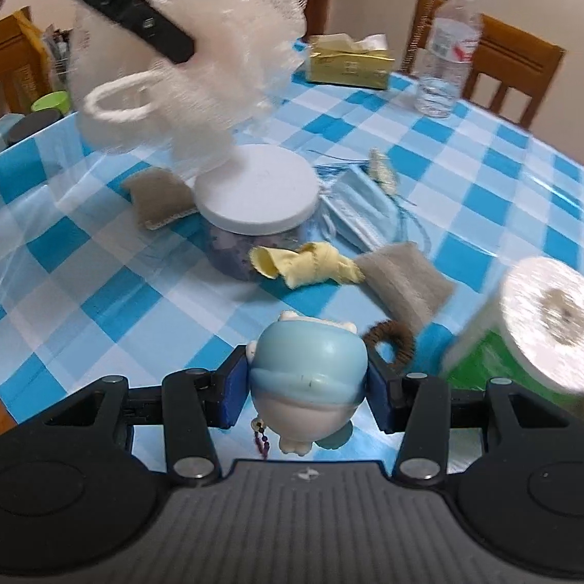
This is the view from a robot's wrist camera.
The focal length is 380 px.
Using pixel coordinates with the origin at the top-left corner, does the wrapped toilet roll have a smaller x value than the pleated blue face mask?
no
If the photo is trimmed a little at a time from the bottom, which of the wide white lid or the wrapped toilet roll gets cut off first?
the wrapped toilet roll
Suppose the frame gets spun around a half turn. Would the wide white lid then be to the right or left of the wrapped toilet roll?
right
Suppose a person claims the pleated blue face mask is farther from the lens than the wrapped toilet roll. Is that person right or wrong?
right
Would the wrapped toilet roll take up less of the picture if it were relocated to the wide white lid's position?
yes
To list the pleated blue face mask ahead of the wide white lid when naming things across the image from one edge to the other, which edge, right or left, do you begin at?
right
